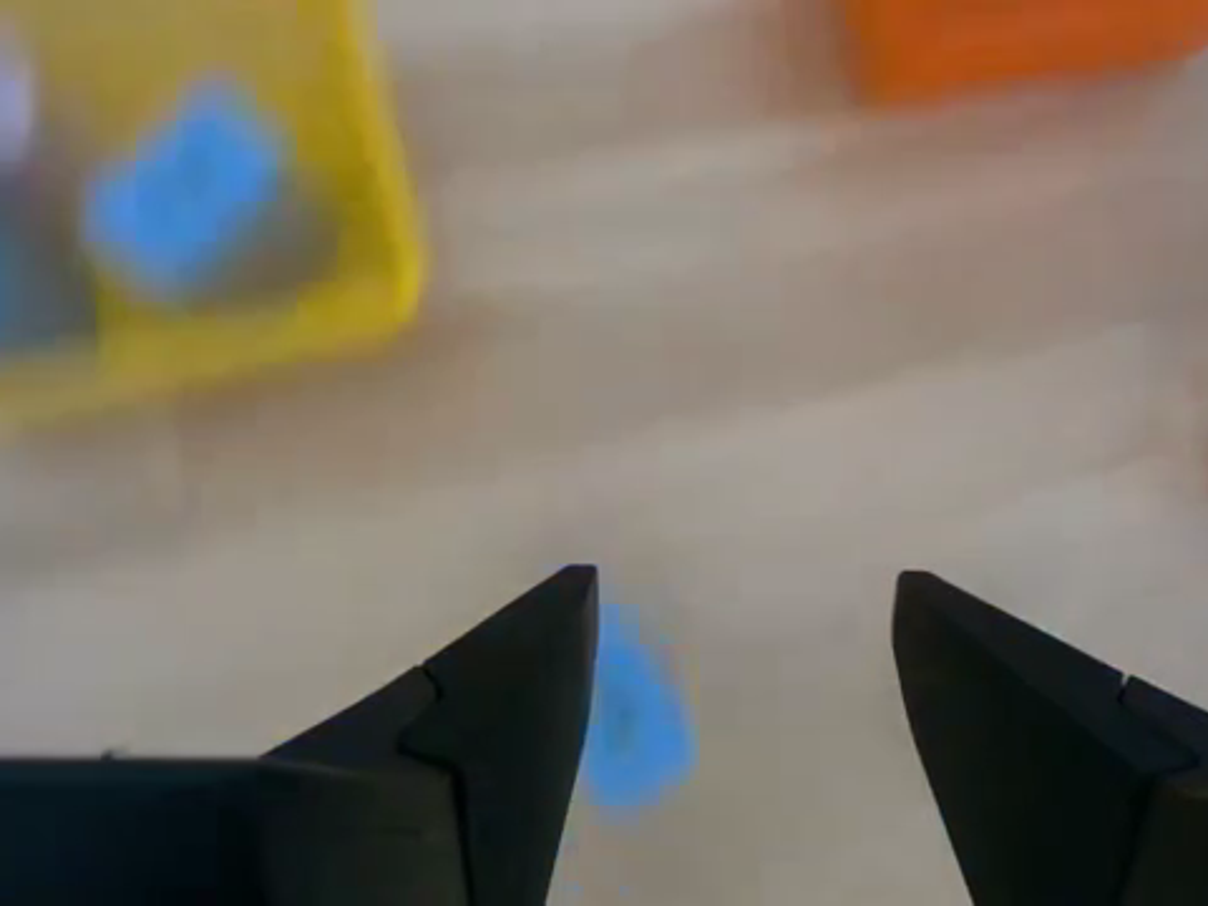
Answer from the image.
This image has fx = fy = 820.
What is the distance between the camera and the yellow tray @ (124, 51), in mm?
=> The yellow tray @ (124, 51) sits about 246 mm away.
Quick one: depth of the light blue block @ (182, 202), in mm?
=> About 195 mm.
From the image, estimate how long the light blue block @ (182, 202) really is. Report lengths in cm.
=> 4.8 cm end to end.
